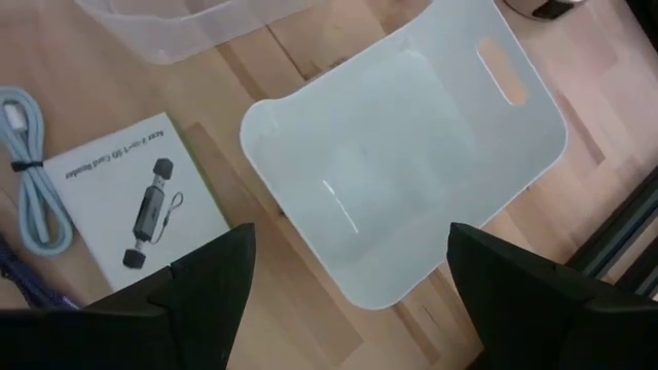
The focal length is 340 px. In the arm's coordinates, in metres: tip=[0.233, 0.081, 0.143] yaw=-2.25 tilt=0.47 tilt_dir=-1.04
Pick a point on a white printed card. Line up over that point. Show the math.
White printed card: at (135, 200)
Spot straight below the gripper: (304, 224)
Offset right in the picture ≈ -0.118 m
Offset up in the picture ≈ 0.017 m
Picture right, in the arm's axes = (cos(yaw), sin(yaw)) = (cos(-2.25), sin(-2.25)) = (-0.628, -0.778)
Picture up, in the arm's axes = (-sin(yaw), cos(yaw)) = (0.778, -0.628)
Move = offset right × picture right + offset up × picture up = -0.118 × (-0.628, -0.778) + 0.017 × (0.778, -0.628) = (0.087, 0.081) m
New position = tip + move = (0.233, 0.081) + (0.087, 0.081) = (0.320, 0.162) m
Distance to move = √(0.087² + 0.081²) = 0.119 m
Lined up already (within 0.02 m)? 0.119 ≥ 0.02, so no
